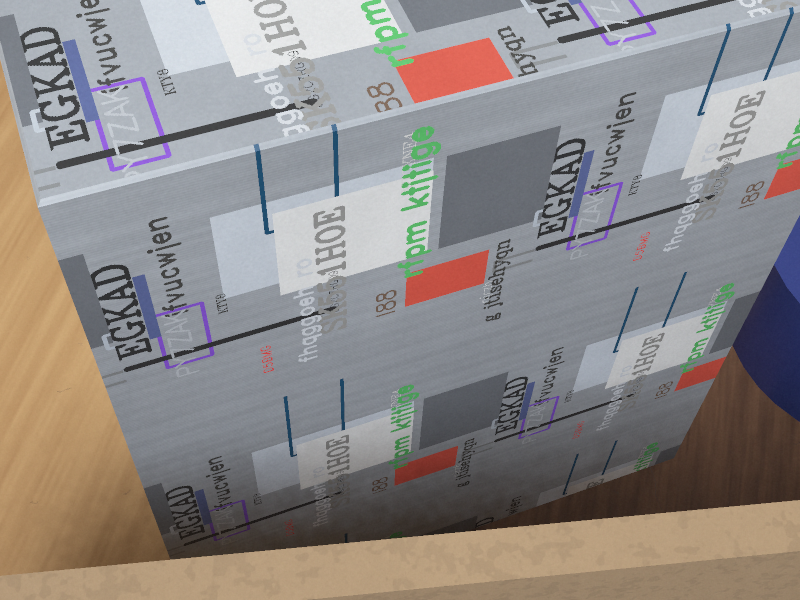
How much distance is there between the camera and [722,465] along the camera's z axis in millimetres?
365

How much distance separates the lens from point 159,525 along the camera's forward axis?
0.267 metres

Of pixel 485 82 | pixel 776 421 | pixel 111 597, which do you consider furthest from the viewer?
pixel 776 421

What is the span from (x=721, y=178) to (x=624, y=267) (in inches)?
1.16

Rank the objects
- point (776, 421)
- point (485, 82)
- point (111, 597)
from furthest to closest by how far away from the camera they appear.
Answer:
point (776, 421) > point (485, 82) > point (111, 597)

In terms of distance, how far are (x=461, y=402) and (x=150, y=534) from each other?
127 millimetres

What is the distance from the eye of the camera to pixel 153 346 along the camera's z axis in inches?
8.16

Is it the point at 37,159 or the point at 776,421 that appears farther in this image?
the point at 776,421

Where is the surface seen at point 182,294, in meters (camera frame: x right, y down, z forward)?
(-0.039, -0.001, 0.198)

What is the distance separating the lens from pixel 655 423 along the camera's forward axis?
0.333m

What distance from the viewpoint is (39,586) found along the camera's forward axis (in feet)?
0.529

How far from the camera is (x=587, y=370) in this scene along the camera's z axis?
0.286 metres

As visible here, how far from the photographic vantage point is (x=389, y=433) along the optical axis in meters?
0.273

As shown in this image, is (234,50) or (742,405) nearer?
(234,50)

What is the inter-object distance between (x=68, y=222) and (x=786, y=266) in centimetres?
25.0

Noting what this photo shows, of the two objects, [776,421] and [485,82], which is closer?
[485,82]

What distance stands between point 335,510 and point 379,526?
0.025 m

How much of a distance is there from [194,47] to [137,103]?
0.015m

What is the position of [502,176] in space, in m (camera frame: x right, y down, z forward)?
(0.019, -0.023, 0.205)

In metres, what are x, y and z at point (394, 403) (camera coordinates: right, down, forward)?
(-0.001, 0.024, 0.261)

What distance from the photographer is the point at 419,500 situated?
314 mm

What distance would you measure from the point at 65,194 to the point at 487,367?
124 mm

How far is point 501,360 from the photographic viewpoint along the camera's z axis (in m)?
0.264
